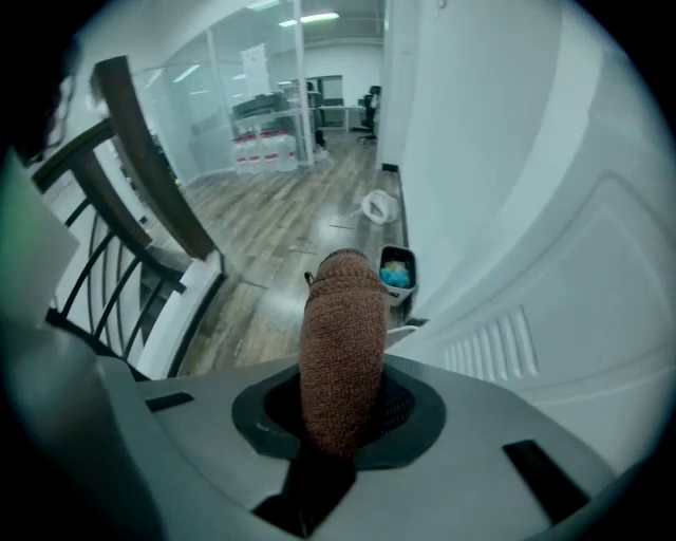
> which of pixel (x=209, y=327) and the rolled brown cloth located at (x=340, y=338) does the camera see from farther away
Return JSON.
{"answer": "pixel (x=209, y=327)"}
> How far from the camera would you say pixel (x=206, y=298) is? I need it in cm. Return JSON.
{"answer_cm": 75.6}
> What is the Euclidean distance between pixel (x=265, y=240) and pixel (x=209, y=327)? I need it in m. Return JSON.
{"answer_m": 0.667}
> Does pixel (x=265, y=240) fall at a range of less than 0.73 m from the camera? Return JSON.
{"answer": false}
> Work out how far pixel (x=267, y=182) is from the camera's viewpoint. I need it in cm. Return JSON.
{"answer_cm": 166.2}
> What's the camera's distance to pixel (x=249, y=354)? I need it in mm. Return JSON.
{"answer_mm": 644}
